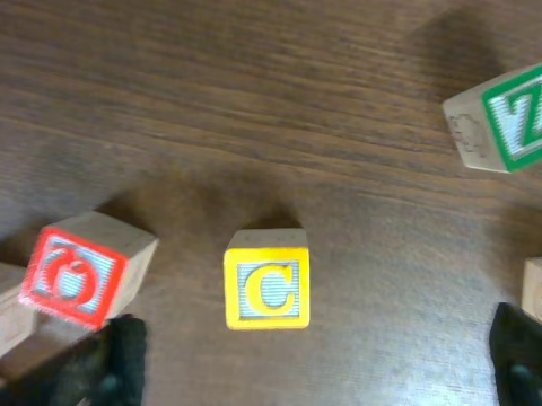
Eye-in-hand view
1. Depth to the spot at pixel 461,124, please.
I'd say 139 mm.
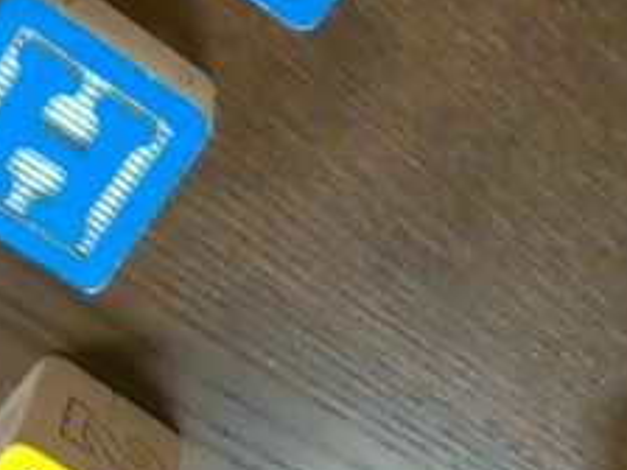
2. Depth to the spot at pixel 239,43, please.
I'd say 145 mm.
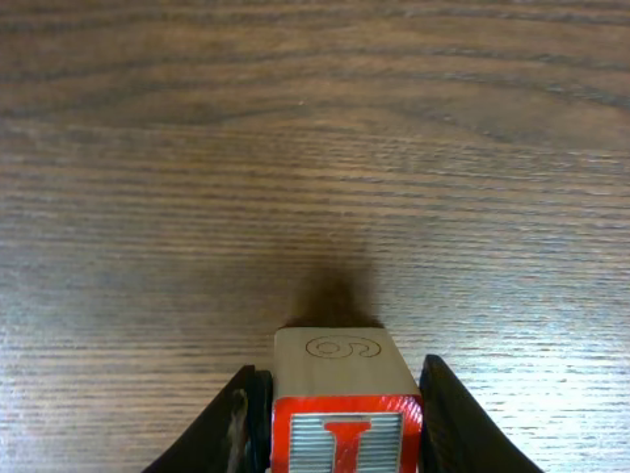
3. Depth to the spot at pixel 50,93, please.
I'd say 95 mm.
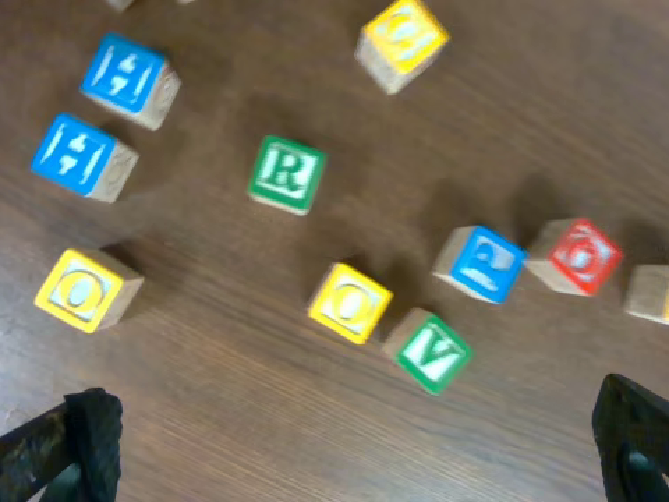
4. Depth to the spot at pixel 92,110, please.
I'd say 245 mm.
